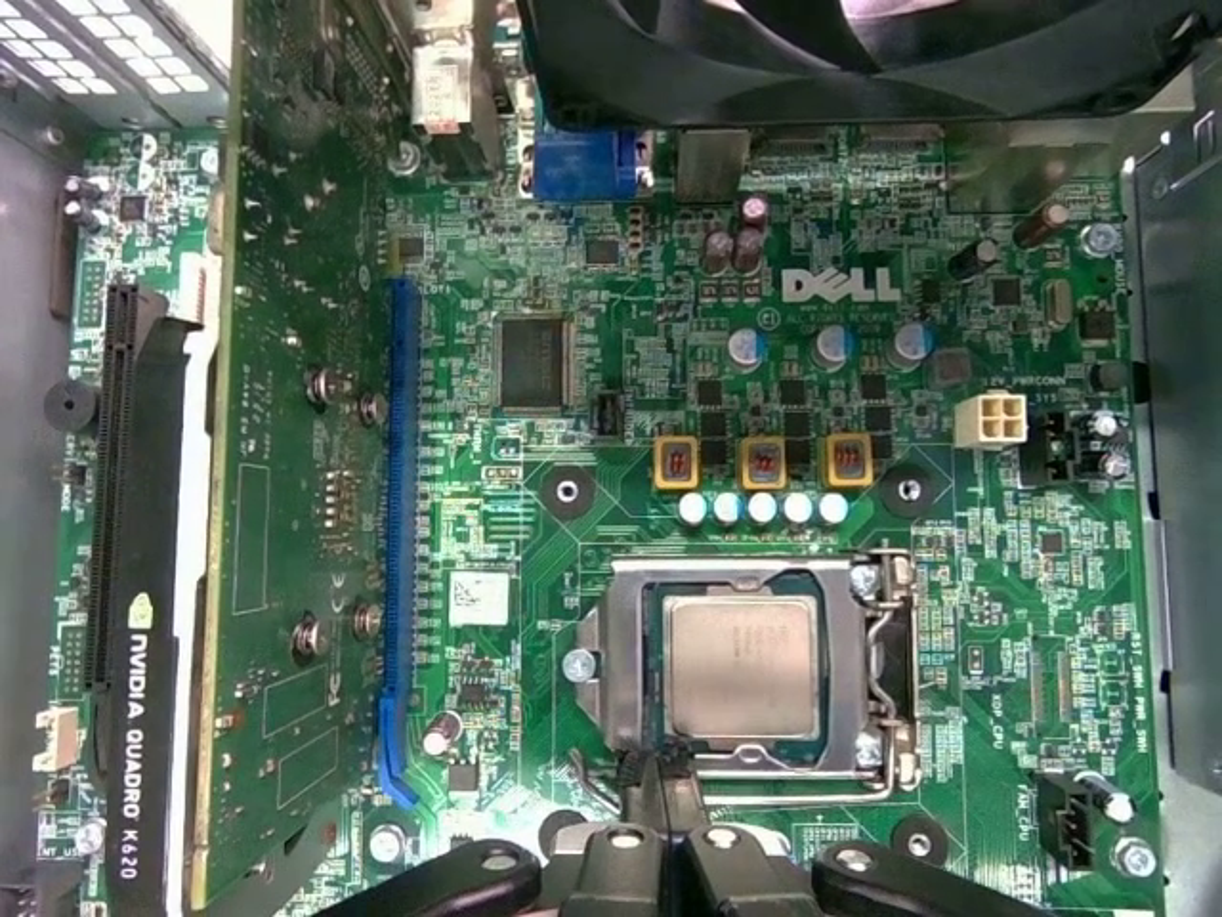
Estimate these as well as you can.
For the green motherboard at (x=993, y=633) versus the long graphics card in the camera frame, the vertical direction is down.
The cpu sits, compared with the long graphics card, to the right in the photo.
For the socket to get to the long graphics card, it must be dragged across the image to the left.
The socket lies, in relation to the green motherboard at (x=993, y=633), on the left side of it in the image.
Toward the long graphics card, the socket must move in the image in this vertical direction: up.
